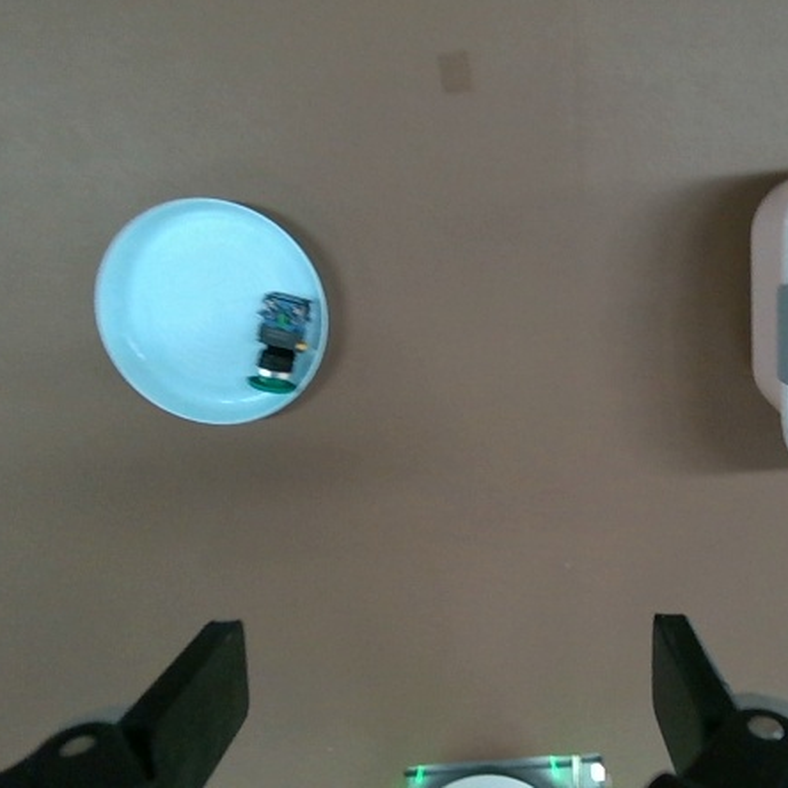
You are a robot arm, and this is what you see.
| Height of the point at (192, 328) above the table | 0.0 cm |
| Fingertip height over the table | 42.3 cm |
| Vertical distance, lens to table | 56.9 cm |
